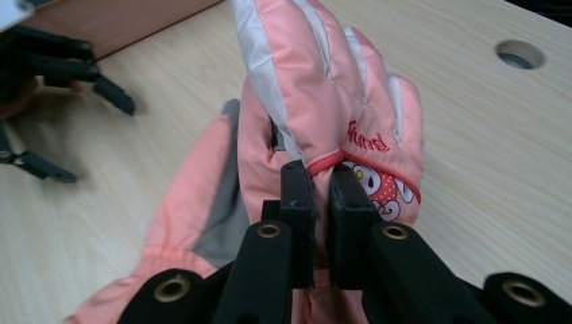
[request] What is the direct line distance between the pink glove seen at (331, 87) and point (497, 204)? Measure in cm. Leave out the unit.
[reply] 21.2
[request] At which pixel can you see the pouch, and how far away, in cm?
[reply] Pouch not found
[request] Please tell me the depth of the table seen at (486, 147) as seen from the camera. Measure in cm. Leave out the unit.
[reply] 26.0
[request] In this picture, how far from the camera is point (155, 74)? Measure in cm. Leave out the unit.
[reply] 32.3
